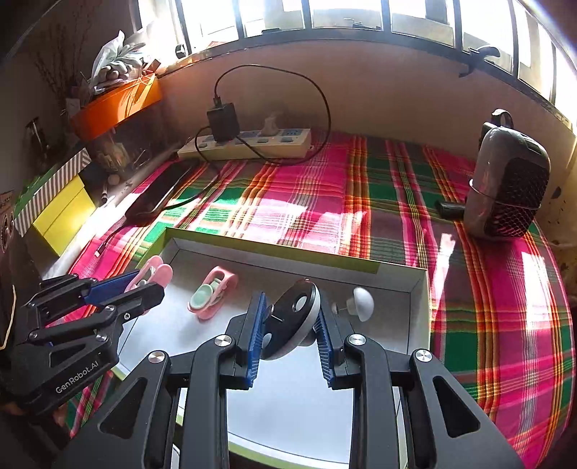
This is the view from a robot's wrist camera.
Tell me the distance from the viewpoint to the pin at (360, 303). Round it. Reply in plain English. Relative to the camera, the pin at (360, 303) sits at a depth of 6in.
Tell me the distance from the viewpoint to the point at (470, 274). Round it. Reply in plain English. Relative to the camera, the point at (470, 274) sits at a depth of 6in.
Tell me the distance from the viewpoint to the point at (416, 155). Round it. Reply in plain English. Relative to the camera, the point at (416, 155) sits at a depth of 13in.
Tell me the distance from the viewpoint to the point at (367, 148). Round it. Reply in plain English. Relative to the camera, the point at (367, 148) sits at a depth of 14in.
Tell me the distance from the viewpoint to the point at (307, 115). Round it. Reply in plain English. Relative to the camera, the point at (307, 115) sits at a depth of 16in.
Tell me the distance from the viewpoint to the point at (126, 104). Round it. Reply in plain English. Relative to the camera, the point at (126, 104) sits at a depth of 12in.
